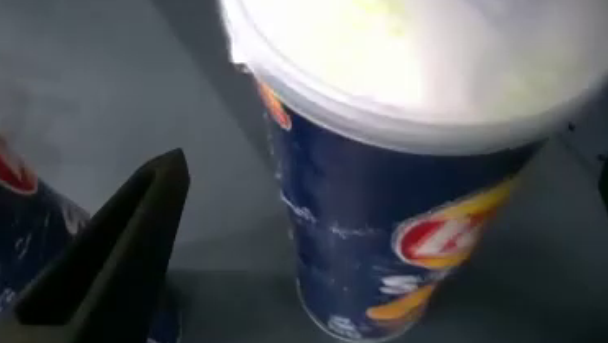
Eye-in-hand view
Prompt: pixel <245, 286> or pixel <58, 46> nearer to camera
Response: pixel <245, 286>

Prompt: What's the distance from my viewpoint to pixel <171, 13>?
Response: 355 mm

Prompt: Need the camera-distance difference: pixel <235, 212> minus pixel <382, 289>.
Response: 134 mm

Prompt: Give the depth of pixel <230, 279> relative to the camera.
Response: 270 mm

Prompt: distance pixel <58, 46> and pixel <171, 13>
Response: 70 mm

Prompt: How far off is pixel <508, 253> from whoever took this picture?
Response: 272 mm

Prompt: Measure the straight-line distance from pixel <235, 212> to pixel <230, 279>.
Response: 37 mm

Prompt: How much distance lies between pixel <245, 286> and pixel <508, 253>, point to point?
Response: 136 mm

